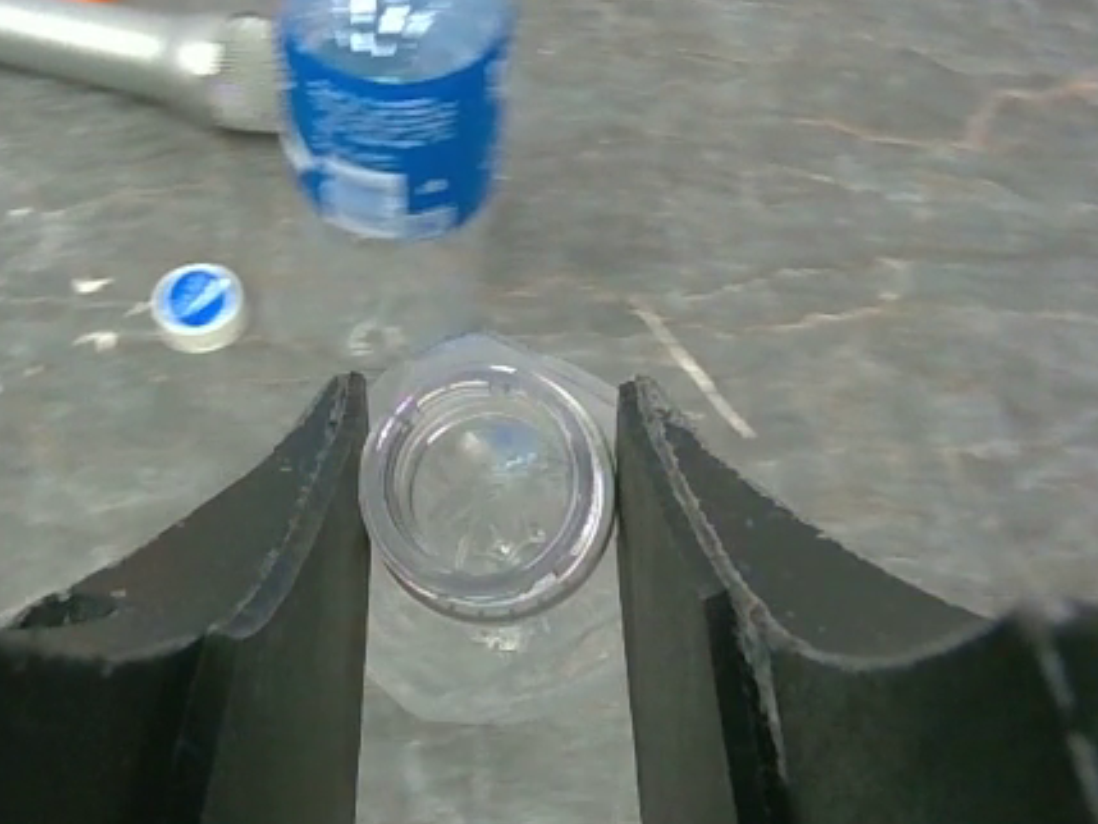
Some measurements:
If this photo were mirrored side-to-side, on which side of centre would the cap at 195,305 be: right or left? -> right
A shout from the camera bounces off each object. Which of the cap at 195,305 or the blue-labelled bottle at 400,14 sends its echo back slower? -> the cap
